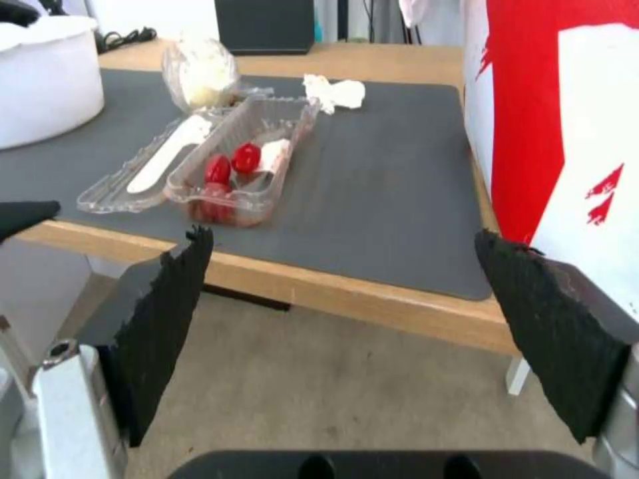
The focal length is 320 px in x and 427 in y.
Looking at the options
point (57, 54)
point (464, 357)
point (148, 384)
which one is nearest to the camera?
point (148, 384)

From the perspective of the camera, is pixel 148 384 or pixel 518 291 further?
pixel 518 291

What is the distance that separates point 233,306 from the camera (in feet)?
3.983

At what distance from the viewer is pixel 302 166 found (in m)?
0.366

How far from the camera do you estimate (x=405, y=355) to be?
41.86 inches

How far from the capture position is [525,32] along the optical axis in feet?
0.579

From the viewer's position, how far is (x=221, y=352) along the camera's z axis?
1082 mm

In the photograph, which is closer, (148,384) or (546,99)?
(148,384)

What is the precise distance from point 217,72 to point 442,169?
333 mm

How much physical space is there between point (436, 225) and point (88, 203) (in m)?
0.336

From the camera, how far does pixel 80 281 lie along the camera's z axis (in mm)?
1347

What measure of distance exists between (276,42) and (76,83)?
423 mm

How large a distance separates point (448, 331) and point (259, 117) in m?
0.317

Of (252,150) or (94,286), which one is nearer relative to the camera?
(252,150)

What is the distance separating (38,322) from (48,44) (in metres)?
1.052

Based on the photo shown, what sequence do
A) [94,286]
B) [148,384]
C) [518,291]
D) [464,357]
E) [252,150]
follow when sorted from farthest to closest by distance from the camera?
[94,286] → [464,357] → [252,150] → [518,291] → [148,384]

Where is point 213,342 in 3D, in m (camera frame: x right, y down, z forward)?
(-0.372, 0.263, 1.107)

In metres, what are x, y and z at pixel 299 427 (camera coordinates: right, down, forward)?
(-0.064, 0.398, 0.915)

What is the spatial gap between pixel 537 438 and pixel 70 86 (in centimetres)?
122.1

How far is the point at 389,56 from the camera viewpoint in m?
0.673

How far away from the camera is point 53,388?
0.207ft

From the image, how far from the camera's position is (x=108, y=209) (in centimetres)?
31.1

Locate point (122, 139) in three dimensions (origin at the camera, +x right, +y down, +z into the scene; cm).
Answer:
(-26.8, -10.3, 42.8)
